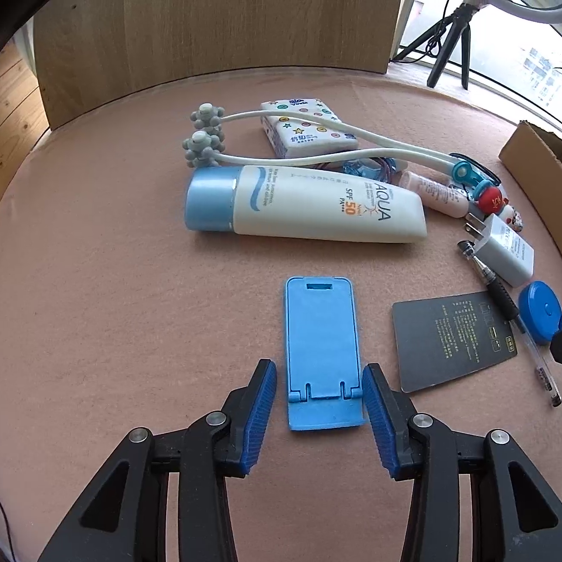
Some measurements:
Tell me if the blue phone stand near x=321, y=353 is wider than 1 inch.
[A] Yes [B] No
A
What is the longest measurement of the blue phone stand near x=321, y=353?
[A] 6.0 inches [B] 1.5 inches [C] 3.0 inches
C
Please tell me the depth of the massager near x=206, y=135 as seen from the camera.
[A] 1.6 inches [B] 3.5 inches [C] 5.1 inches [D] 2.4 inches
C
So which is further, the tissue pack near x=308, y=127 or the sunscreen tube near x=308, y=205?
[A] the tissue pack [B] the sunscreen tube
A
